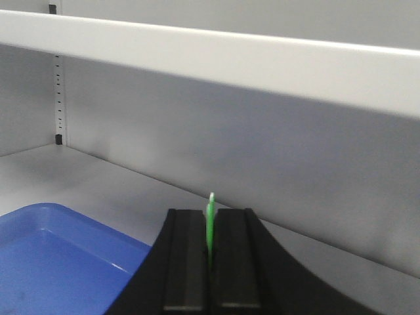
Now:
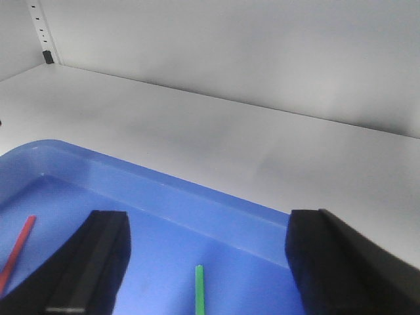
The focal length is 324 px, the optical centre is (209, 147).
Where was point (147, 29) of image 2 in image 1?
[142, 133]
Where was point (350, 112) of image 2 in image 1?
[278, 216]
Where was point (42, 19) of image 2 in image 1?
[63, 111]
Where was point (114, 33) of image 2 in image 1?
[116, 131]
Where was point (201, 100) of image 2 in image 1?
[172, 190]
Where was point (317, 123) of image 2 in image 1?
hidden
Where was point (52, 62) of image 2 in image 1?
[60, 143]
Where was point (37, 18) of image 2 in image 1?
[59, 110]
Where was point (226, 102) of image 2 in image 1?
[191, 194]
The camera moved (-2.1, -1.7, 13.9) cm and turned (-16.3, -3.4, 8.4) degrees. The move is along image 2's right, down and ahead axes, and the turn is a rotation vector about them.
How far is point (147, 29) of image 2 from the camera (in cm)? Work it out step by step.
In image 1: (142, 133)
Lens distortion: small
With the camera's turn undone = (142, 133) rotated by (16.3, 3.4, -8.4) degrees = (151, 47)
Shift in y = 47 - 29 = 18 px
Pixels from centre = 47 - 147 = -100 px
Depth = (focal length * move down - pixels from centre * move ahead) / shift = (324 * (-1.7) - (-100) * 13.9) / 18 = (-550.8 - (-1390)) / 18 = 839.2 / 18 = 46.6 cm
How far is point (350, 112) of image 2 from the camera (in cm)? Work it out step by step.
In image 1: (278, 216)
Lens distortion: small
With the camera's turn undone = (278, 216) rotated by (16.3, 3.4, -8.4) degrees = (300, 111)
Shift in x = 300 - 350 = -50 px
Pixels from centre = 300 - 209 = 91 px
Depth = (focal length * move right - pixels from centre * move ahead) / shift = (324 * (-2.1) - 91 * 13.9) / (-50) = (-680.4 - 1264.9) / (-50) = -1945.3 / (-50) = 38.9 cm
